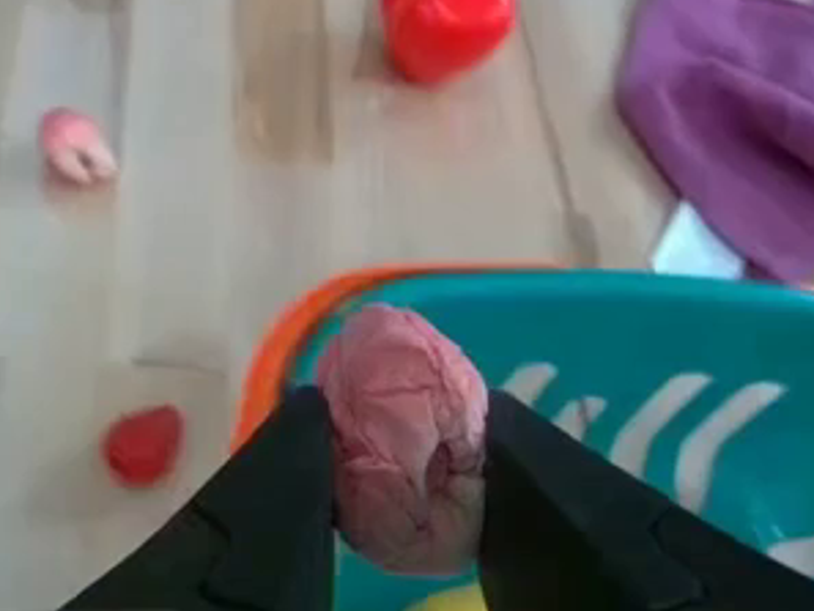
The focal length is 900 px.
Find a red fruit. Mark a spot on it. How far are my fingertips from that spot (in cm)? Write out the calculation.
Where the fingertips would meet: at (421, 431), depth ≈ 10.9 cm
Red fruit: at (141, 442), depth ≈ 28.2 cm
Ahead = object depth - fingertip depth = 28.2 - 10.9 = 17.3 cm
Right of the fingertips ≈ -7.1 cm
Down from the fingertips ≈ 3.3 cm
Total distance = √(ahead² + right² + down²) = √(17.3² + (-7.1)² + 3.3²) = 19.0 cm
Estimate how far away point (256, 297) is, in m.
0.335
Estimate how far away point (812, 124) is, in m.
0.393
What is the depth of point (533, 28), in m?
0.438
